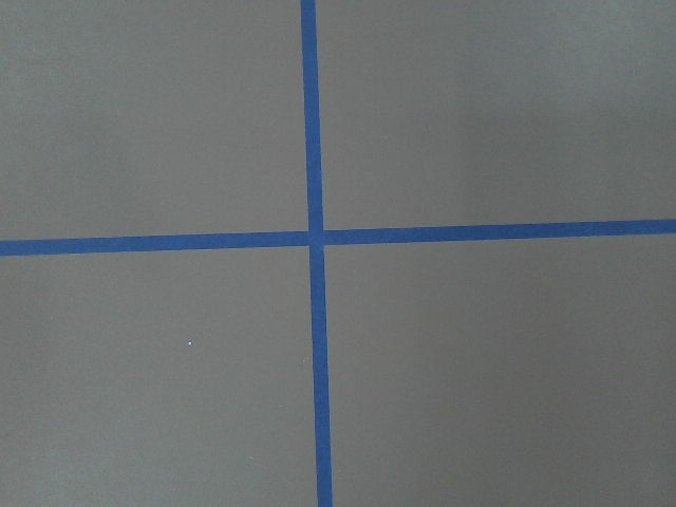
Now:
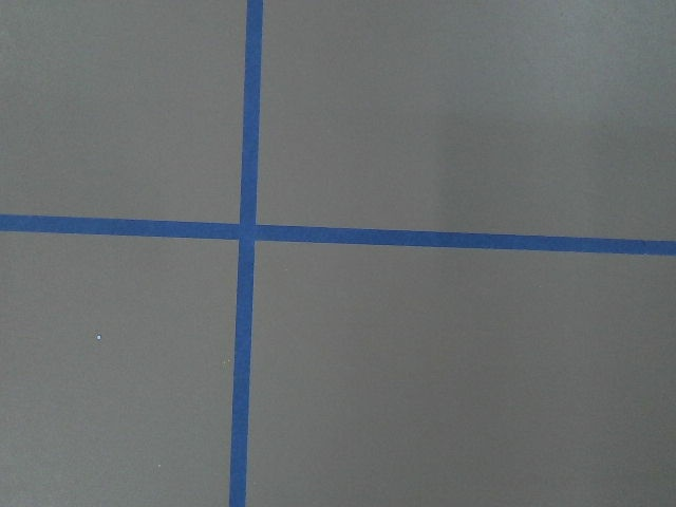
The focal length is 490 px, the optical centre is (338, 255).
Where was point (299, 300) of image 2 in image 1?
[368, 298]
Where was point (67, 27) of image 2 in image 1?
[140, 63]
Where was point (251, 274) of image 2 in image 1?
[323, 277]
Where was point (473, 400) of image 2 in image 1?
[541, 384]
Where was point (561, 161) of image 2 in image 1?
[613, 147]
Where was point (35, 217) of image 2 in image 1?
[125, 238]
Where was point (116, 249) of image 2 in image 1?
[199, 262]
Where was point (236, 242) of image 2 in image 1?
[306, 248]
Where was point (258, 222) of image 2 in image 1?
[325, 228]
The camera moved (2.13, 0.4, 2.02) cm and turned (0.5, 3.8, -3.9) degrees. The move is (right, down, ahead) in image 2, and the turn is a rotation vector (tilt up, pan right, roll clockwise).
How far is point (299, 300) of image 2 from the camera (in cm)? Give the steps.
Match in image 1: (368, 298)
Lens distortion: small
Corrected for the turn = (368, 298) rotated by (-0.5, -3.8, 3.9) degrees = (332, 303)
Parallax in x = 332 - 299 = 33 px
Pixels from centre = 332 - 338 = -6 px
Depth = (focal length * move right - pixels from centre * move ahead) / parallax = (490 * 2.13 - (-6) * 2.02) / 33 = (1043.7 - (-12.12)) / 33 = 1055.82 / 33 = 32.0 cm
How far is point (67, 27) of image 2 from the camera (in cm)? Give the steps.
Match in image 1: (140, 63)
Lens distortion: small
Corrected for the turn = (140, 63) rotated by (-0.5, -3.8, 3.9) degrees = (116, 48)
Parallax in x = 116 - 67 = 49 px
Pixels from centre = 116 - 338 = -222 px
Depth = (focal length * move right - pixels from centre * move ahead) / parallax = (490 * 2.13 - (-222) * 2.02) / 49 = (1043.7 - (-448.44)) / 49 = 1492.14 / 49 = 30.5 cm
